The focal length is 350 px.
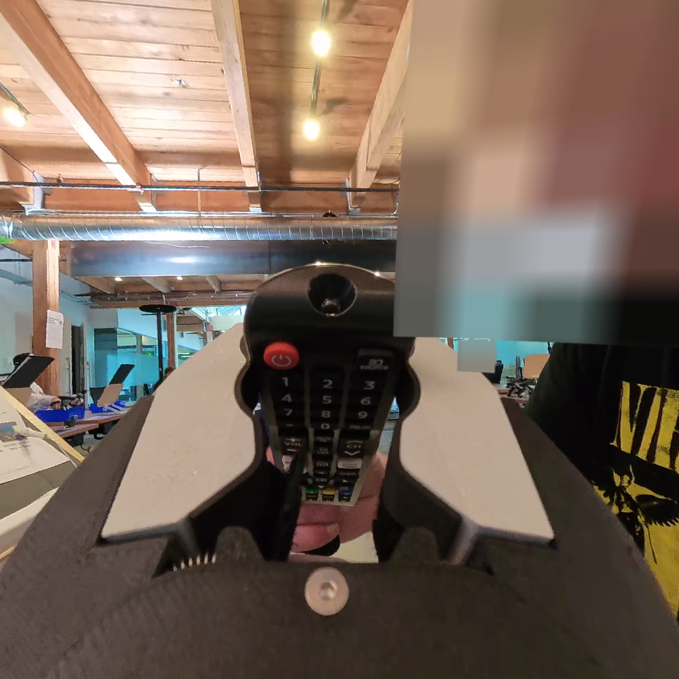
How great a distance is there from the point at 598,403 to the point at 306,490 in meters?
0.375

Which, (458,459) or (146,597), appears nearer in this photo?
(146,597)

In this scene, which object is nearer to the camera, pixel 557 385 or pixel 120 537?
pixel 120 537

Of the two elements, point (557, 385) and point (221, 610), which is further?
point (557, 385)

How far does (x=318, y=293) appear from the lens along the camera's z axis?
93 mm

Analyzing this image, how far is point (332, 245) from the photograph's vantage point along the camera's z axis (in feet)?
15.455

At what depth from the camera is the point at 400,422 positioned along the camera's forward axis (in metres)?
0.082

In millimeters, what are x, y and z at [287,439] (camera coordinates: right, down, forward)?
(-20, 37, 126)

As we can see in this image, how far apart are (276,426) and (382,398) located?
4.0 cm

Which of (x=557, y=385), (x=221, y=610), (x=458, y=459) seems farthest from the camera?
(x=557, y=385)

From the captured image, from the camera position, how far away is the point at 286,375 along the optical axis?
102 mm

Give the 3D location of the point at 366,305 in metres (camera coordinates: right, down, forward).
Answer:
(0.007, -0.009, 0.089)

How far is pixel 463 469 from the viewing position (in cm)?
7.1

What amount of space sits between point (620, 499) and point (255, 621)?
0.443 meters

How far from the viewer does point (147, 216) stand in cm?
380.6

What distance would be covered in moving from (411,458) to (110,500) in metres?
0.059

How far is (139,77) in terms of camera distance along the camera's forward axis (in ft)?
9.131

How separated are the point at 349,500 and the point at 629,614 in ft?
0.388

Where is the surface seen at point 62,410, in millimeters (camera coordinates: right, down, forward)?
(-2322, 596, 2796)

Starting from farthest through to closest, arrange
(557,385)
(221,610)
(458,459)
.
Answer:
(557,385) → (458,459) → (221,610)

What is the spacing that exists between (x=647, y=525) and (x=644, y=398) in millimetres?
117

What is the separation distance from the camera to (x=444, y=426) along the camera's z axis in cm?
8.0

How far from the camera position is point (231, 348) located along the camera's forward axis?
0.350ft
